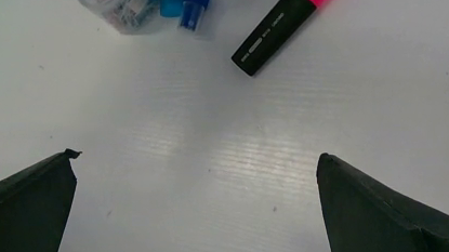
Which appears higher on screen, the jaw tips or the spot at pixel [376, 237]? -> The jaw tips.
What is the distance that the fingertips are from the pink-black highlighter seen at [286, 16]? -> 206 millimeters.
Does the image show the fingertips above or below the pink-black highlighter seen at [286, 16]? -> Below.
